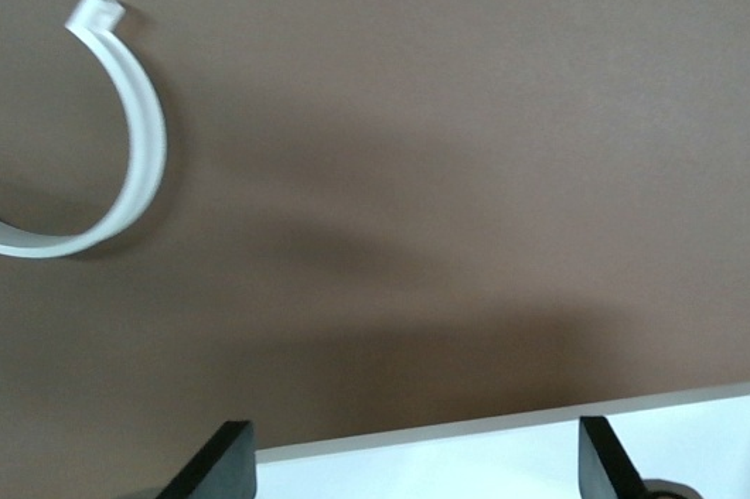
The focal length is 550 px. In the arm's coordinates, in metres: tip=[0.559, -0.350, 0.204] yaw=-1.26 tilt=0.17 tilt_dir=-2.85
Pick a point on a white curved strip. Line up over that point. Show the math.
White curved strip: pixel (96, 16)
Spot straight below the gripper: (439, 236)
Error right in the picture ≈ -0.195 m
Error up in the picture ≈ 0.142 m
Picture right, in the arm's axes = (cos(yaw), sin(yaw)) = (cos(-1.26), sin(-1.26)) = (0.306, -0.952)
Picture up, in the arm's axes = (-sin(yaw), cos(yaw)) = (0.952, 0.306)
Move = error right × picture right + error up × picture up = -0.195 × (0.306, -0.952) + 0.142 × (0.952, 0.306) = (0.076, 0.229) m
New position = tip + move = (0.559, -0.350) + (0.076, 0.229) = (0.635, -0.121) m
Length of the move = √(0.076² + 0.229²) = 0.241 m
Lined up before moving (within 0.02 m)? 0.241 ≥ 0.02, so no
